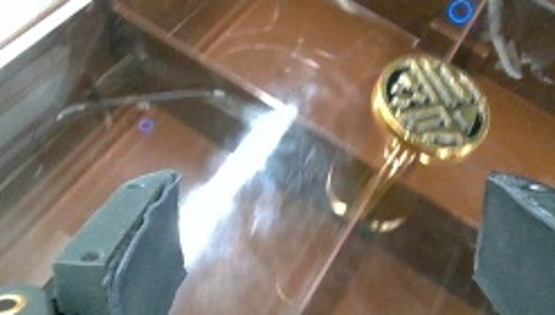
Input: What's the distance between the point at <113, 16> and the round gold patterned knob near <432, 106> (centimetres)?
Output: around 13.4 cm
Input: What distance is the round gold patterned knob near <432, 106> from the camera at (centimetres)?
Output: around 13.1 cm
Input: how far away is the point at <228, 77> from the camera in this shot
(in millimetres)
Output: around 185 mm
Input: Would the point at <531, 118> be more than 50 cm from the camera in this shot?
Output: no
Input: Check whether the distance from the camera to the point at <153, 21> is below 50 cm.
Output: yes
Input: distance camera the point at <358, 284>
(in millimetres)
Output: around 197 mm
